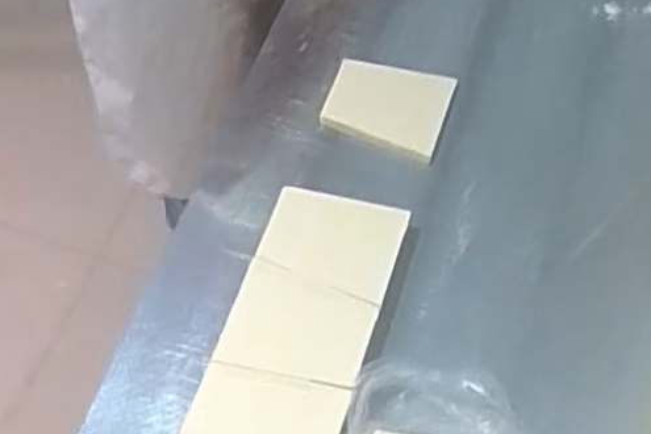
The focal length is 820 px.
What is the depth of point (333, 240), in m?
0.606
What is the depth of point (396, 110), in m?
0.690
